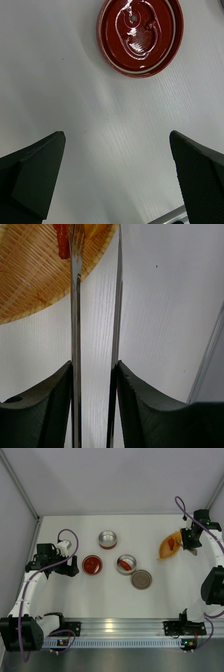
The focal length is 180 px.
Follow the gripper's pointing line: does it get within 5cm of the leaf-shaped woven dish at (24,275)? No
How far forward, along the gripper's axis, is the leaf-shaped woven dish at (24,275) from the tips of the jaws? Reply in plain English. In the pointing direction, the distance still to close between the jaws and the leaf-shaped woven dish at (24,275) is 13.5cm.
